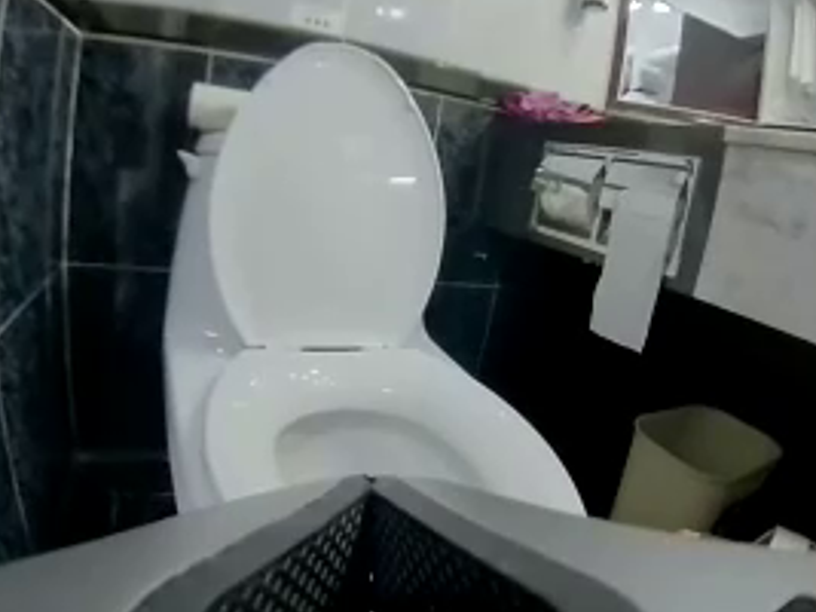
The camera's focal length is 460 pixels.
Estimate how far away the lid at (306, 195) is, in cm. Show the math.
Physical span: about 34.3 cm
Endpoints: (212, 195), (441, 195)
Span in pixels = 441 - 212 = 229 px
Distance = focal length * physical span / span in pixels = 460 * 34.3 / 229 = 68.9 cm
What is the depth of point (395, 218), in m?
0.699
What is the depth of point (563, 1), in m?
0.974
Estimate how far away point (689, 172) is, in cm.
54.9
